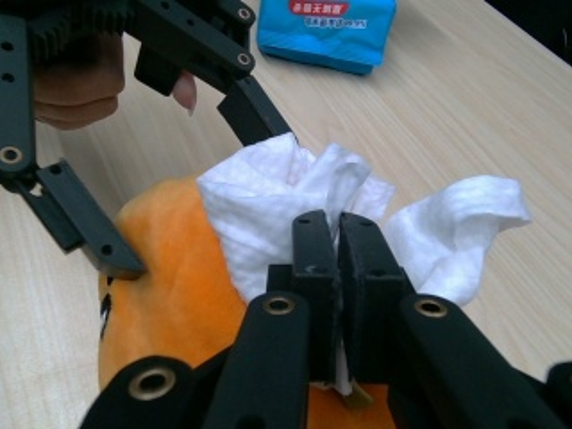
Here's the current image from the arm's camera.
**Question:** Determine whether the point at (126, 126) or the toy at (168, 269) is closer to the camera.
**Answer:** The toy at (168, 269)

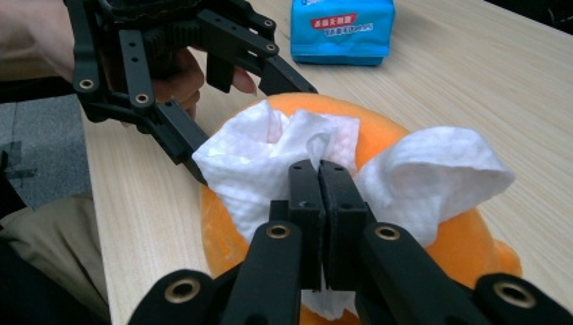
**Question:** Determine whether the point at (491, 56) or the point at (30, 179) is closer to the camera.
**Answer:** The point at (491, 56)

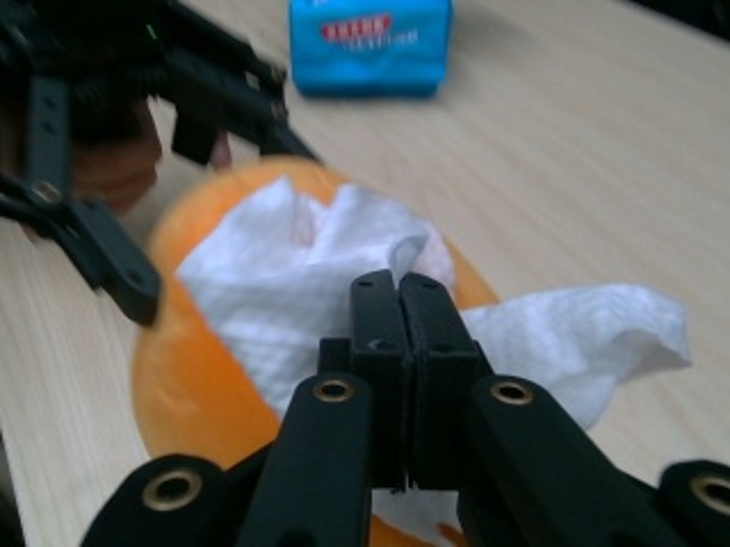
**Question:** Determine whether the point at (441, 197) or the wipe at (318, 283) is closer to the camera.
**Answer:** The wipe at (318, 283)

